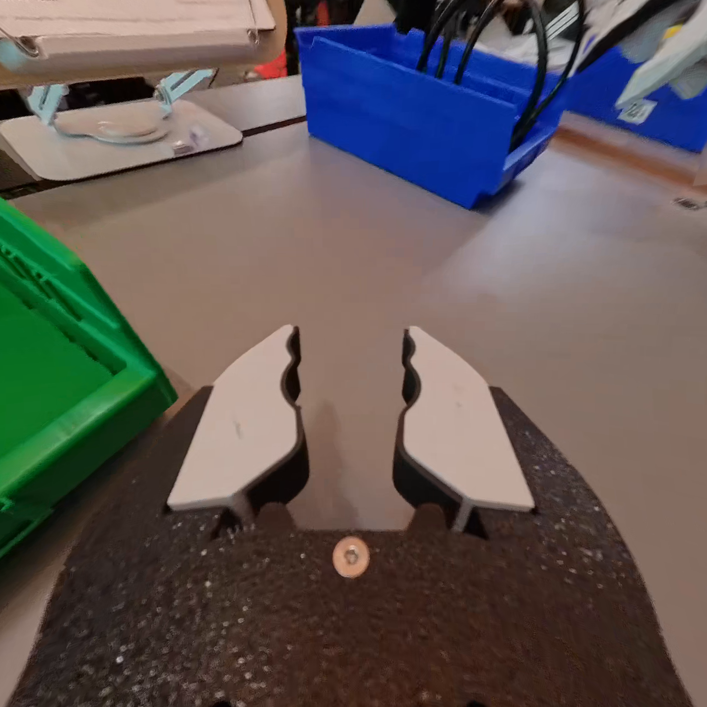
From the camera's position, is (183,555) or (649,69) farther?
(649,69)

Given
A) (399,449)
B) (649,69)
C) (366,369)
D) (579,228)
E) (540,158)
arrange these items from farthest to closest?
(540,158) → (579,228) → (649,69) → (366,369) → (399,449)

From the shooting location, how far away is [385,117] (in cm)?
34.3

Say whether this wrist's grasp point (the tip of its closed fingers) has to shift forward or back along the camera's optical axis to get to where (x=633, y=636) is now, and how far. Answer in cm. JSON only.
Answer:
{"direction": "back", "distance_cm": 9.9}

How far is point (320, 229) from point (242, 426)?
0.867 ft

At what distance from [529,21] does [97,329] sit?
5204mm

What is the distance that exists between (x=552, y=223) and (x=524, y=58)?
947 millimetres

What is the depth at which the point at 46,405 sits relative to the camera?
0.549 ft

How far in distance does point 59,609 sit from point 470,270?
1.032 ft

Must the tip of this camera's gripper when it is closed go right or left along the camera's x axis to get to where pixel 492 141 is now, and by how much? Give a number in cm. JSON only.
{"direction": "right", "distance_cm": 13.8}

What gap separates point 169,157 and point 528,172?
1.582 feet

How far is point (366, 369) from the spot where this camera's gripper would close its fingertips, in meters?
0.071

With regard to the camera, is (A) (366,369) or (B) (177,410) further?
(A) (366,369)

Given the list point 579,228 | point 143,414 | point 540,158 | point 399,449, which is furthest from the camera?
point 540,158

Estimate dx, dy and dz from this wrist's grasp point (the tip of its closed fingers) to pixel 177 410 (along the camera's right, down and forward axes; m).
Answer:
(-0.105, 0.044, 0.034)

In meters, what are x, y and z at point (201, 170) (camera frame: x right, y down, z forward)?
(-0.173, -0.208, 0.338)

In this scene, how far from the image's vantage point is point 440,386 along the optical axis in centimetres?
9.1

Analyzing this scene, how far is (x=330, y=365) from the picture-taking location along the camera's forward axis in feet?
0.684

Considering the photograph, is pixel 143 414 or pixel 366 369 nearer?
pixel 143 414

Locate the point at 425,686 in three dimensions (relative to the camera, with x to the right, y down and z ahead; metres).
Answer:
(0.009, 0.042, 0.037)

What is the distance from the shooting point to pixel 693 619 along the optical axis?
5.76 inches

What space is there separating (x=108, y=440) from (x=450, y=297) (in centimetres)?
25.1

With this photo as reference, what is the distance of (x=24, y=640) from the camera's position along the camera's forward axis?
0.386 feet

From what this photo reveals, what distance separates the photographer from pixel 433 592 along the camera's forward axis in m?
0.045

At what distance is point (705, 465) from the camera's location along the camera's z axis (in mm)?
196

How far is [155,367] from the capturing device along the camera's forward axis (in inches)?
5.18

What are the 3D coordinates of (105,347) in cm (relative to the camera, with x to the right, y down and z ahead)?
(-11.8, -0.3, 14.2)
